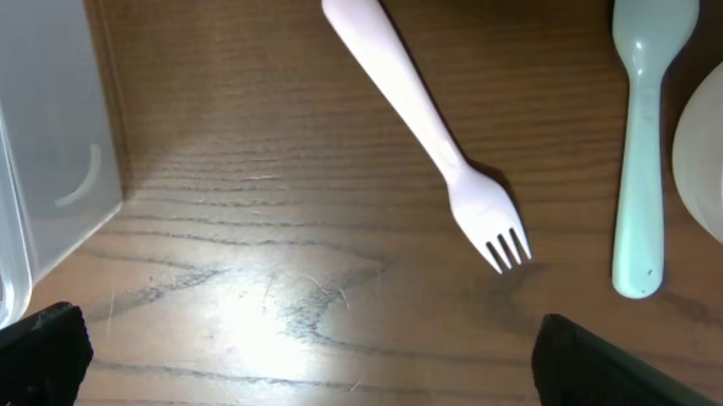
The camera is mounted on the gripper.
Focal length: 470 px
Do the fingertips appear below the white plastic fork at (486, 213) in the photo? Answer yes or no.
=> Yes.
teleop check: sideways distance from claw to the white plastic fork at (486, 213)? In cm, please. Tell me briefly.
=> Just about 8.4 cm right.
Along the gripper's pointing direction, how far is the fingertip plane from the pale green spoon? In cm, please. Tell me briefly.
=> Something like 13.2 cm.
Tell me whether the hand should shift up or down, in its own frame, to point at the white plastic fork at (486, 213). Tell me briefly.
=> Go down.
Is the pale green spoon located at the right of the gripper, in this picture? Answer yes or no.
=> yes
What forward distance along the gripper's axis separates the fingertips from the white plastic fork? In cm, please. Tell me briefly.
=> I'd say 11.9 cm.
